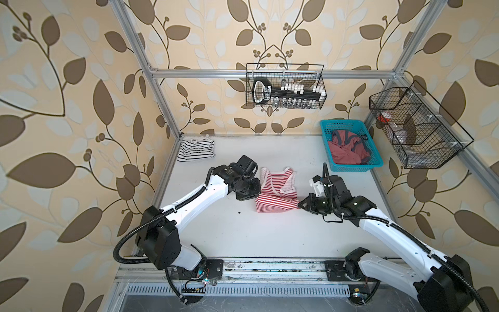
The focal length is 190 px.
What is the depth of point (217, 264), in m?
0.764
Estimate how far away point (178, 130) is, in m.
1.247
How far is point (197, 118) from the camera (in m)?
1.173
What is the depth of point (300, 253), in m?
0.795
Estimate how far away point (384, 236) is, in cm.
49.9
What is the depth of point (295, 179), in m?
1.025
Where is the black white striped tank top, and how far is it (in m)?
(190, 148), 1.132 m
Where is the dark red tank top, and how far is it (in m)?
(346, 147), 1.081 m
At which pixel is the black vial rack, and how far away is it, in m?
(290, 95), 0.849 m
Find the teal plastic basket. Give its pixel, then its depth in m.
(351, 147), 1.089 m
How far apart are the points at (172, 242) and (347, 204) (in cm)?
49.0
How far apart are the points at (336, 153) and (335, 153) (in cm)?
0.8
